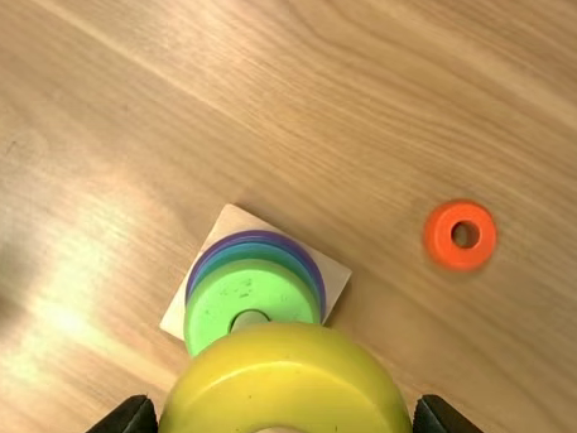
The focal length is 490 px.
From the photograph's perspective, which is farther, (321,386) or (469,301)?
(469,301)

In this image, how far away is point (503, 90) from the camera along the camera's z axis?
31.6cm

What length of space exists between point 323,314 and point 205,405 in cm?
19.7

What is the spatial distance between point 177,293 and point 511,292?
20.8cm

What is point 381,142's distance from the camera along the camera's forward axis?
311mm

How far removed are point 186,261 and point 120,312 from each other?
2.02 inches

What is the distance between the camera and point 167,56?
309 mm

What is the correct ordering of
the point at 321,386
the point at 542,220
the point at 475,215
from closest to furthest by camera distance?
the point at 321,386
the point at 475,215
the point at 542,220

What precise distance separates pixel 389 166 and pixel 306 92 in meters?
0.069

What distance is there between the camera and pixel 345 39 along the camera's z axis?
0.314 meters

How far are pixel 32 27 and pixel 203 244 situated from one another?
0.172m

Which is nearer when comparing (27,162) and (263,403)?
(263,403)

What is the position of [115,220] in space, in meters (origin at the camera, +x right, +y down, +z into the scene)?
(-0.107, 0.003, 0.302)

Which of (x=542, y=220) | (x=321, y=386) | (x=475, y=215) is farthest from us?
(x=542, y=220)

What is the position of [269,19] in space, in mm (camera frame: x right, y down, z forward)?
(-12, -123, 313)

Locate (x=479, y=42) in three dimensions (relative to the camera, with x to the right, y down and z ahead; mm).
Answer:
(121, -110, 317)

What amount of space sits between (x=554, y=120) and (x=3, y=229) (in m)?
0.354

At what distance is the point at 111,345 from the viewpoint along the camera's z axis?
0.977 feet

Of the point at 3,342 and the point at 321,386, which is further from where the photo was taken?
the point at 3,342

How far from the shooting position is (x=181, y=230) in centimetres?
30.3

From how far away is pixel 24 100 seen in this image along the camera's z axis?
304mm

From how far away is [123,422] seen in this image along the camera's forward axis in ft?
0.258

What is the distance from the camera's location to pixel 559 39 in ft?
1.048
